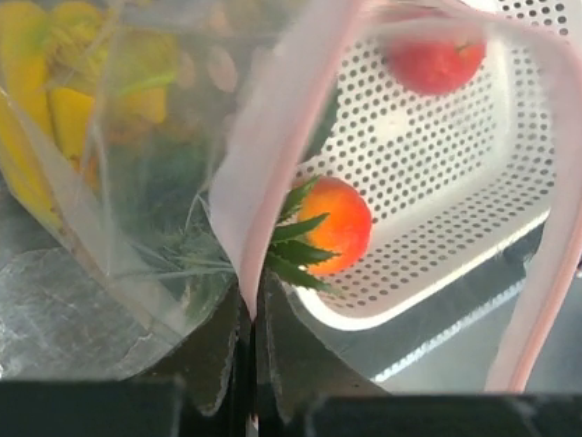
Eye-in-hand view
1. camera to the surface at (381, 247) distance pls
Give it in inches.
20.4 in
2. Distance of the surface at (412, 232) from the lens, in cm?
53.6 cm
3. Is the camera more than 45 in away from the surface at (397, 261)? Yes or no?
No
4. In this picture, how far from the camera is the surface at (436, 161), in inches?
21.7 in
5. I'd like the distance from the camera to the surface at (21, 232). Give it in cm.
36.8 cm
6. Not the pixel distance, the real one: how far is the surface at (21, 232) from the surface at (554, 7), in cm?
49.2 cm
